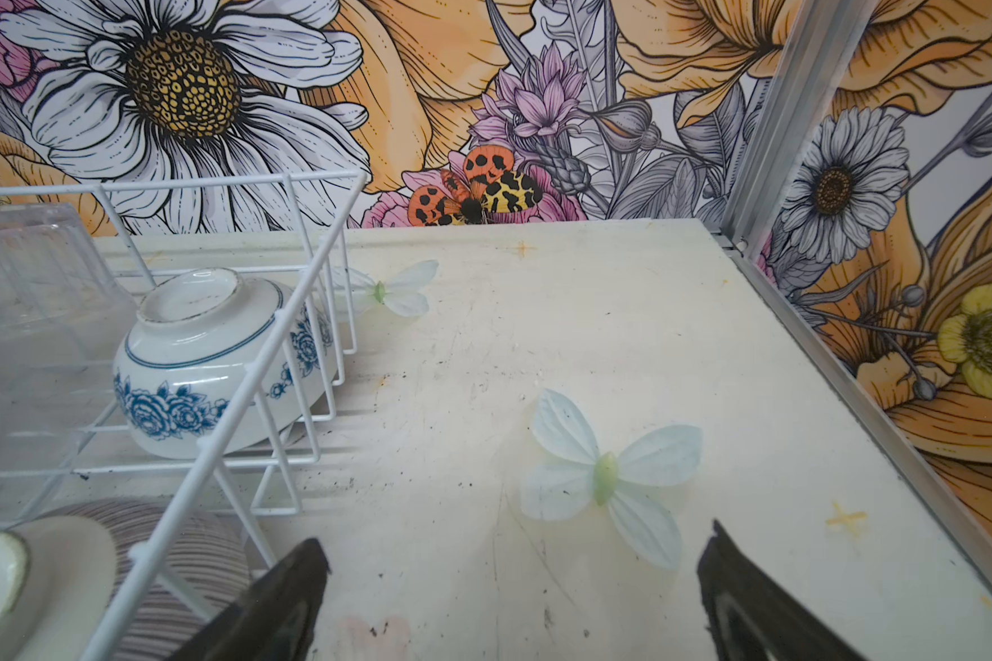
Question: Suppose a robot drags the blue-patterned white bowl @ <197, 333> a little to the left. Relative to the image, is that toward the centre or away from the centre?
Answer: away from the centre

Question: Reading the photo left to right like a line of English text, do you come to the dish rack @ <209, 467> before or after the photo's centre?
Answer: before

